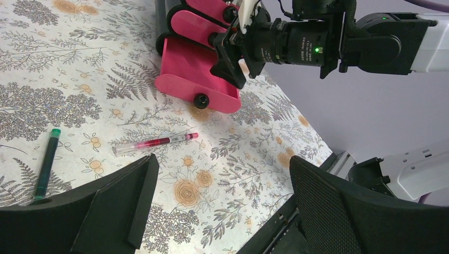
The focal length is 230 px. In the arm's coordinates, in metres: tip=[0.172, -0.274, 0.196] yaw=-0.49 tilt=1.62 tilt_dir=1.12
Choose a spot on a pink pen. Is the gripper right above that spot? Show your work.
Pink pen: at (122, 149)
Spot straight below the gripper: (138, 238)
Gap right in the picture ≈ -0.052 m
Gap up in the picture ≈ 0.102 m
Picture right, in the arm's axes = (cos(yaw), sin(yaw)) = (cos(-0.49), sin(-0.49)) = (0.882, -0.471)
Picture up, in the arm's axes = (-sin(yaw), cos(yaw)) = (0.471, 0.882)
Move = gap right × picture right + gap up × picture up = -0.052 × (0.882, -0.471) + 0.102 × (0.471, 0.882) = (0.002, 0.114) m
Goal = tip + move = (0.172, -0.274) + (0.002, 0.114) = (0.174, -0.160) m
Distance to move = √(0.002² + 0.114²) = 0.114 m
Lined up (within 0.02 m)? 0.114 ≥ 0.02, so no
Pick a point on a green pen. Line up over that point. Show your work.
Green pen: at (45, 169)
Spot straight below the gripper: (138, 238)
Gap right in the picture ≈ -0.118 m
Gap up in the picture ≈ 0.048 m
Picture right, in the arm's axes = (cos(yaw), sin(yaw)) = (cos(-0.49), sin(-0.49)) = (0.882, -0.471)
Picture up, in the arm's axes = (-sin(yaw), cos(yaw)) = (0.471, 0.882)
Move = gap right × picture right + gap up × picture up = -0.118 × (0.882, -0.471) + 0.048 × (0.471, 0.882) = (-0.081, 0.098) m
Goal = tip + move = (0.172, -0.274) + (-0.081, 0.098) = (0.091, -0.176) m
Distance to move = √((-0.081)² + 0.098²) = 0.127 m
Lined up to begin with (within 0.02 m)? 0.127 ≥ 0.02, so no
